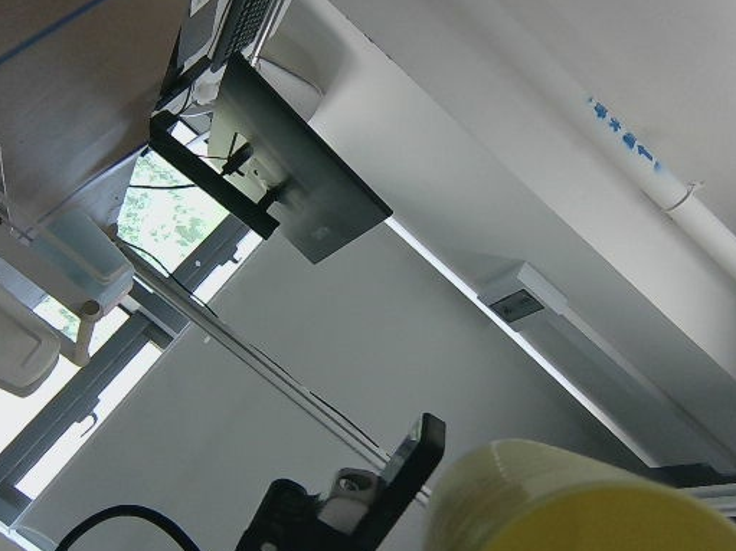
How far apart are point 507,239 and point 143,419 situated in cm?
149.1

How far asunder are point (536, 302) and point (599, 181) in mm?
527

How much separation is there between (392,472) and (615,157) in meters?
2.495

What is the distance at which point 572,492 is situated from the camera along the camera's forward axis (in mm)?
199

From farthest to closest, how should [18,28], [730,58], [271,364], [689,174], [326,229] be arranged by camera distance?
1. [689,174]
2. [730,58]
3. [271,364]
4. [326,229]
5. [18,28]

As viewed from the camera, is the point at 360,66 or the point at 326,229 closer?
the point at 326,229

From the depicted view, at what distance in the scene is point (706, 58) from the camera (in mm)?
2401

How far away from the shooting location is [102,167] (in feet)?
3.089

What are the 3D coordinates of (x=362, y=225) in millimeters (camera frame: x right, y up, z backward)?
(-9, 80, -1063)

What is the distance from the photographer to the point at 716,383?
101.74 inches

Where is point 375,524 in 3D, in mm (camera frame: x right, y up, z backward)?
(2, -72, -195)

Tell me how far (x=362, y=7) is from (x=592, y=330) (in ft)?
5.079

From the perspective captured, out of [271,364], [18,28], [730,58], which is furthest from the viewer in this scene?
[730,58]

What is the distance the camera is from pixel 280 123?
38.43 inches

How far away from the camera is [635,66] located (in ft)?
8.443

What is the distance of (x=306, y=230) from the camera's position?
1.251 metres

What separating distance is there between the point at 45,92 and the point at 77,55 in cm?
4.5

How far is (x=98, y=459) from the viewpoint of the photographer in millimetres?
2252

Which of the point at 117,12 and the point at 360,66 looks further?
the point at 360,66

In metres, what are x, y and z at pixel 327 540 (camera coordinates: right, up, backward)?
(-0.012, -0.077, -0.197)

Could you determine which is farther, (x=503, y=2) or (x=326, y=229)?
(x=503, y=2)

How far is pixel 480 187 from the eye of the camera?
248.7cm

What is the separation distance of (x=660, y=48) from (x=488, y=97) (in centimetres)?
69.4
